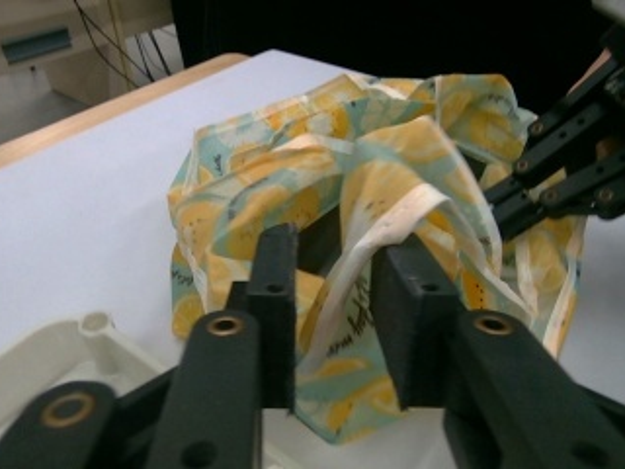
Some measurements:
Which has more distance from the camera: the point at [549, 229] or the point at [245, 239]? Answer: the point at [549, 229]
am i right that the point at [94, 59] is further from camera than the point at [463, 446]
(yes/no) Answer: yes
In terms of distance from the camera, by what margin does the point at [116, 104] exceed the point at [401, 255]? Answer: 41.2 cm
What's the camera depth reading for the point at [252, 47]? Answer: 112.8 cm
